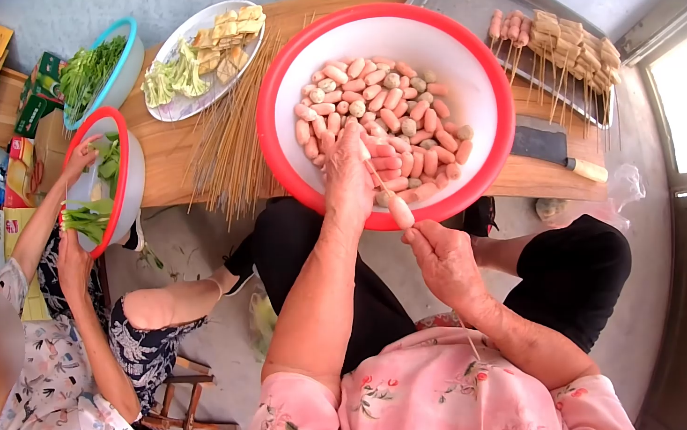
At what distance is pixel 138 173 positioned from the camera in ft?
1.815

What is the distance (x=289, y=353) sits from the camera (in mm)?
283

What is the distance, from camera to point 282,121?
45.4 centimetres

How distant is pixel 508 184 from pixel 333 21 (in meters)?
0.407

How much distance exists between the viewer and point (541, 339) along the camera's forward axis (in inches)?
9.64

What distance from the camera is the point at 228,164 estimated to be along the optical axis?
1.743ft

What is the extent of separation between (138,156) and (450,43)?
2.256 feet

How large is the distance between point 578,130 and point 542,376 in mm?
465

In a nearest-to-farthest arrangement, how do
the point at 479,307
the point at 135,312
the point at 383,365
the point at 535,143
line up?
the point at 479,307 → the point at 383,365 → the point at 135,312 → the point at 535,143

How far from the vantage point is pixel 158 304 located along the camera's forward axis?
385 mm

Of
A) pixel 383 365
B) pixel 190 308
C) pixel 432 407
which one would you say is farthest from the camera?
pixel 190 308

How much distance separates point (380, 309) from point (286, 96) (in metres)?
0.373

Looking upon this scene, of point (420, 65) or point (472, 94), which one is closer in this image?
point (472, 94)

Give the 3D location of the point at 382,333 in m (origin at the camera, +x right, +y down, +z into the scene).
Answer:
(0.058, 0.177, 0.403)

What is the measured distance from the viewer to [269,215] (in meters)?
0.357

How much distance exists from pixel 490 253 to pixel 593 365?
38.1cm

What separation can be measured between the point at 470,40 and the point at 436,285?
0.364m

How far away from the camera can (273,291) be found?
34.5 cm

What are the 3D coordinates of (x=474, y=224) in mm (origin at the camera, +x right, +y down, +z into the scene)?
(319, 20, 655)

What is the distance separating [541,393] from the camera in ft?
0.642

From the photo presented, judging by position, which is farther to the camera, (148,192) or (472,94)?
(148,192)

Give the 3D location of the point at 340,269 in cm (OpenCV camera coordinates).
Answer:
(-0.4, 6.0, 31.3)

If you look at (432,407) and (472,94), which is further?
(472,94)
